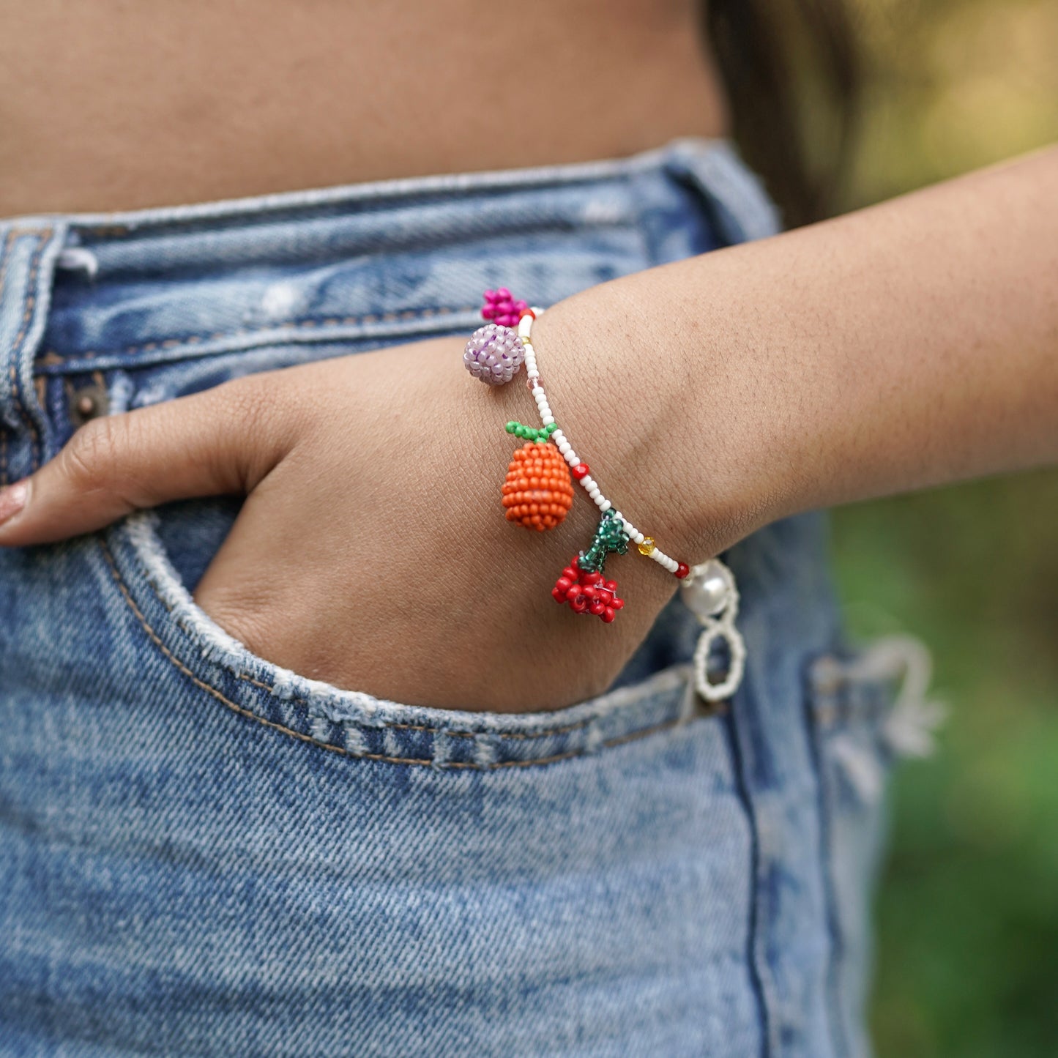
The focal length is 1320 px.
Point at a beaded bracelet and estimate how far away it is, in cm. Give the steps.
Location: (556, 496)
Edges: (473, 334), (727, 696)
Size in pixels = sqrt((727 - 473)^2 + (696 - 334)^2) = 442 px
Physical size ≈ 8.9 cm
Depth = focal length * physical size / size in pixels = 1320 * 8.9 / 442 = 26.6 cm
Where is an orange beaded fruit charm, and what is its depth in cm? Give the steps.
Location: (537, 487)
Edges: (537, 529), (539, 441)
Size in pixels = sqrt((539 - 537)^2 + (529 - 441)^2) = 88 px
Physical size ≈ 1.7 cm
Depth = focal length * physical size / size in pixels = 1320 * 1.7 / 88 = 25.5 cm
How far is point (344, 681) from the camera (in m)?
0.272
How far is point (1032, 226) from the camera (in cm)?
26.8
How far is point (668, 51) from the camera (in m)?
0.346
